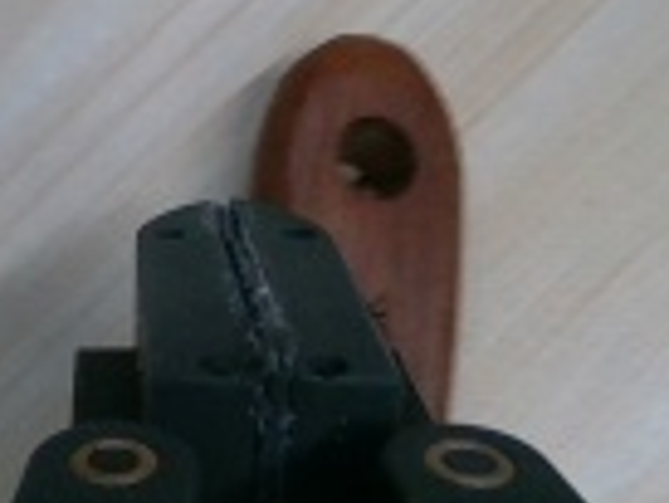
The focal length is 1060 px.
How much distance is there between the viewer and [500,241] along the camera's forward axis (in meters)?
0.135

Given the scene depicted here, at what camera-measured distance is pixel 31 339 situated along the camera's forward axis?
11.4 centimetres

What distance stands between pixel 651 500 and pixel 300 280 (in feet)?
0.205

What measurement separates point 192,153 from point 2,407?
38 mm

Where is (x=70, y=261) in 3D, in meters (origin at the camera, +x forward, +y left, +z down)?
(0.118, 0.030, 0.001)

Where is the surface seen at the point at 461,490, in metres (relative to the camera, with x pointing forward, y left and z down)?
(0.072, -0.008, 0.016)

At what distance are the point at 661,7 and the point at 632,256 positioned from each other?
37mm

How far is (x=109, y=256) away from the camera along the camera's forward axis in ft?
0.393

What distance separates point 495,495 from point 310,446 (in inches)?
0.53

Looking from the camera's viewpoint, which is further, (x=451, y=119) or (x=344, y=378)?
(x=451, y=119)

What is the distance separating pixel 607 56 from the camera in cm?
14.8

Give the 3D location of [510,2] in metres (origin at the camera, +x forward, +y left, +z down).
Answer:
(0.147, -0.023, -0.033)

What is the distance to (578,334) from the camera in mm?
135

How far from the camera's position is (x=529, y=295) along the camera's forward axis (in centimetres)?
13.4

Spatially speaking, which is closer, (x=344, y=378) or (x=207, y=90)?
(x=344, y=378)

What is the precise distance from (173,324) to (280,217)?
27mm

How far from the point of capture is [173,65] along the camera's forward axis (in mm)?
129

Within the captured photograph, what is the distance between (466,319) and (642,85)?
0.140ft

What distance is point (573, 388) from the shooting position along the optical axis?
132 millimetres

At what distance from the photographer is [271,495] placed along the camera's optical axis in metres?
0.078
